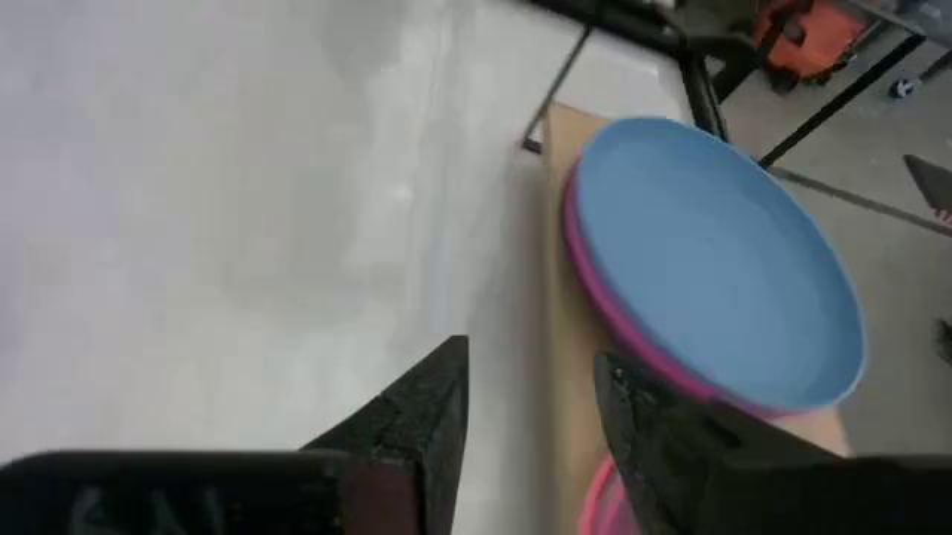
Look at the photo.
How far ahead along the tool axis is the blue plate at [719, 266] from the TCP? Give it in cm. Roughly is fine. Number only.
18

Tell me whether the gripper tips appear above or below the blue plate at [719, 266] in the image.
below

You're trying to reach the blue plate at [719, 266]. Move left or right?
right

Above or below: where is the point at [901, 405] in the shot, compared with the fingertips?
below

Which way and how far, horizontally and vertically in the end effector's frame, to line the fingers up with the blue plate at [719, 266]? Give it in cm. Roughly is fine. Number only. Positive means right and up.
(13, -4)

